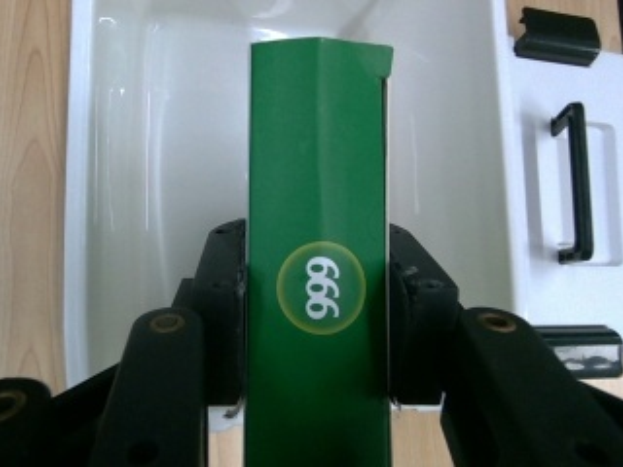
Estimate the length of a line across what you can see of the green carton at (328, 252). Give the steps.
Actual size ≈ 2.7 cm
Opposite edges: (250, 252), (384, 252)
Size in the image = 384 - 250 = 134 px
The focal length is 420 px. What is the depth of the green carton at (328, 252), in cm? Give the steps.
Depth = focal length * actual size / size in the image = 420 * 2.7 / 134 = 8.5 cm
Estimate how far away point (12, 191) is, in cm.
25.6
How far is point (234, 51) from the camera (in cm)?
29.0
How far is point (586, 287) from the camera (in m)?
0.30
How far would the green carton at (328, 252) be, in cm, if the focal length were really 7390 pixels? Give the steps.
Depth = focal length * actual size / size in the image = 7390 * 2.7 / 134 = 148.9 cm
